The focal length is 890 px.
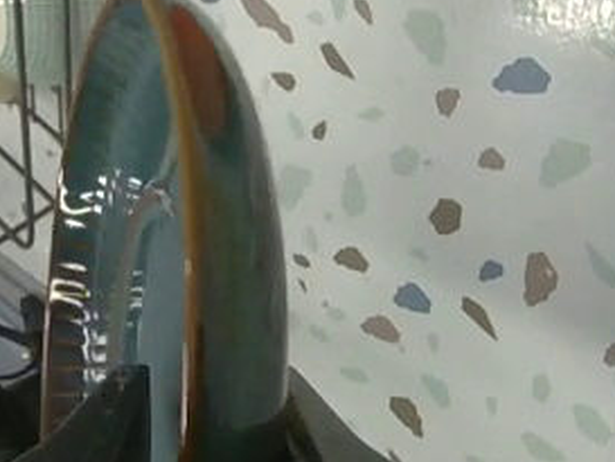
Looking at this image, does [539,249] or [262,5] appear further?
[262,5]

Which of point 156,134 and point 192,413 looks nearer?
point 192,413

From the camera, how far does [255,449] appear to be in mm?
102

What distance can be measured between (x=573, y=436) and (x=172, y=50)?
0.240 metres

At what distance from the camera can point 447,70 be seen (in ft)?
0.970

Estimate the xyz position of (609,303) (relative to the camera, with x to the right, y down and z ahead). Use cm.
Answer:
(9.2, 2.2, 28.2)

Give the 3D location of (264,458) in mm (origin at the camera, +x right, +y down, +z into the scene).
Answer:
(-5, 27, 103)

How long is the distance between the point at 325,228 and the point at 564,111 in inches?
4.92

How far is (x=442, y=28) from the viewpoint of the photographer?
11.47 inches

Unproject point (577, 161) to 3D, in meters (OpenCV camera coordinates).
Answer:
(0.079, -0.020, 0.273)

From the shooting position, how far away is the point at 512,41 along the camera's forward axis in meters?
0.274

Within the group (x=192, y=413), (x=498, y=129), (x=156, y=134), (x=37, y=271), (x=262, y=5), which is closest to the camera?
(x=192, y=413)

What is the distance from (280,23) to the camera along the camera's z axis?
346 millimetres

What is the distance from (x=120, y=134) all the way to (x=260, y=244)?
0.089 metres

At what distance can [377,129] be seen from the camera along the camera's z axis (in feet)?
1.074

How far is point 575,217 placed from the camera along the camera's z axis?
0.280 meters

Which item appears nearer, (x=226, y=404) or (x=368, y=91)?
(x=226, y=404)

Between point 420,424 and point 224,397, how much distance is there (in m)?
0.283

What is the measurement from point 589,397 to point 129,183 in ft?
0.599

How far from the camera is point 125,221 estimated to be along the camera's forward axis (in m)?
0.197

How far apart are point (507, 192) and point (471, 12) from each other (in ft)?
0.191

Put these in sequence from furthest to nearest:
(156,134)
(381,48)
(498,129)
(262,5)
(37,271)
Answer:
(37,271)
(262,5)
(381,48)
(498,129)
(156,134)

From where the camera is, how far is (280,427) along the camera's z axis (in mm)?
107
